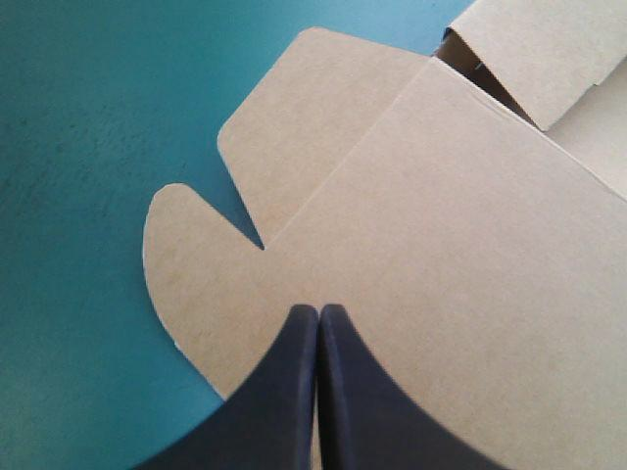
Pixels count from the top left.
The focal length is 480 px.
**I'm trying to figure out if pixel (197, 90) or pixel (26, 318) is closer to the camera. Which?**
Pixel (26, 318).

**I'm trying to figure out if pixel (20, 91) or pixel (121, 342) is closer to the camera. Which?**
Pixel (121, 342).

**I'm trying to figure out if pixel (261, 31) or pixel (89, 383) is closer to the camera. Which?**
Pixel (89, 383).

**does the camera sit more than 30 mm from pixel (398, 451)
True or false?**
True.

